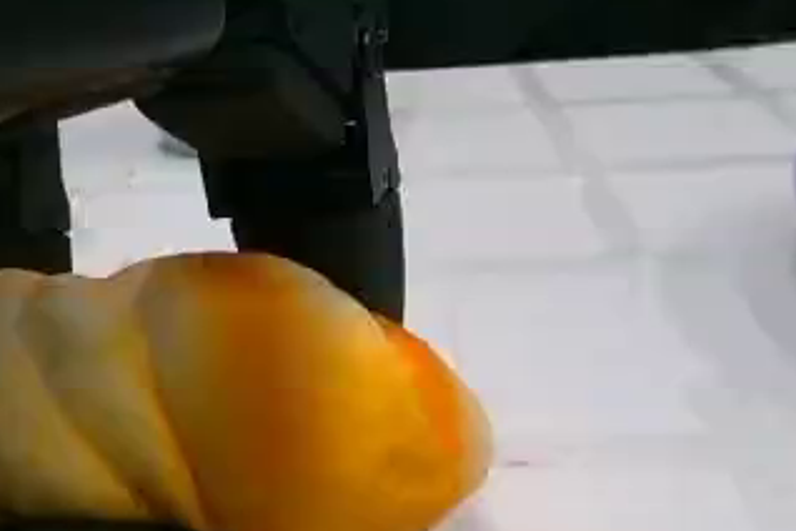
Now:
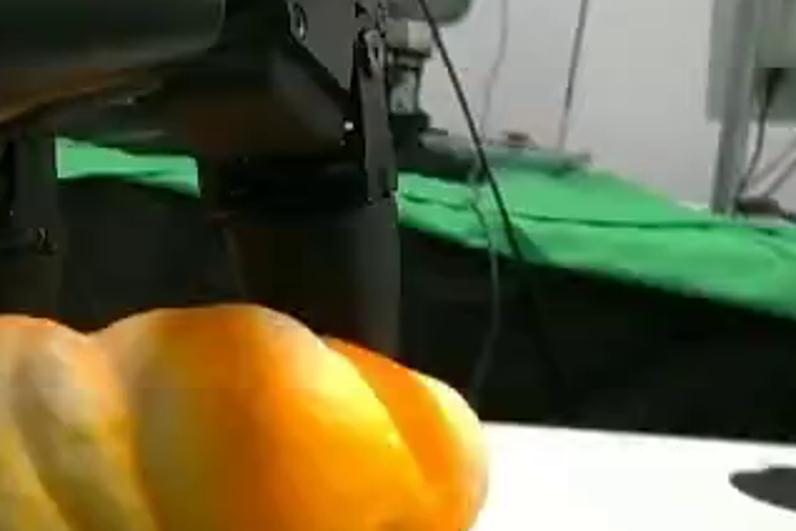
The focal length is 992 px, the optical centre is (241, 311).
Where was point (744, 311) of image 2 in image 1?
out of view
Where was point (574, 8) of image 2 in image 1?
out of view
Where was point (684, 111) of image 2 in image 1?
out of view
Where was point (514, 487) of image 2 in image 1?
out of view
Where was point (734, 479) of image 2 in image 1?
out of view
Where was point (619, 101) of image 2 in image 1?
out of view
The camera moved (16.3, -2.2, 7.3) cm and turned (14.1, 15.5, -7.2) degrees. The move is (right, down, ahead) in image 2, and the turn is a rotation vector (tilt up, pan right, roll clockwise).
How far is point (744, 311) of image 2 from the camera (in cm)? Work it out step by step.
Match in image 1: out of view, so can't triangulate
Depth ≈ 76.5 cm
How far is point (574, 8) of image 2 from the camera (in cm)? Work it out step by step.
Match in image 1: out of view, so can't triangulate
Depth ≈ 204.2 cm
